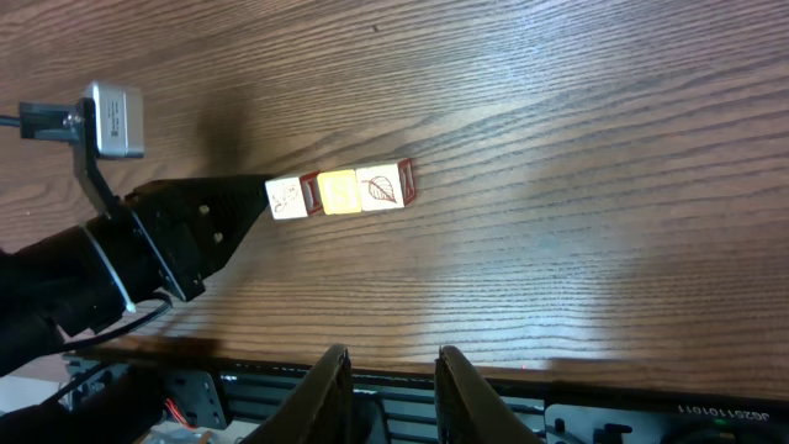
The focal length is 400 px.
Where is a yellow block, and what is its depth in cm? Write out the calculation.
Location: (340, 197)
Opposite edges: (336, 172), (342, 212)
Apparent span = √((342 - 336)² + (212 - 172)²) = 40 px
Actual span ≈ 2.8 cm
Distance = focal length × actual span / apparent span = 400 × 2.8 / 40 = 28.0 cm
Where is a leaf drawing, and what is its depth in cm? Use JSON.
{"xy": [379, 185], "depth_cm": 26.6}
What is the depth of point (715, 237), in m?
0.23
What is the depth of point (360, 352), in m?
0.35
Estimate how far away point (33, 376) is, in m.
0.57
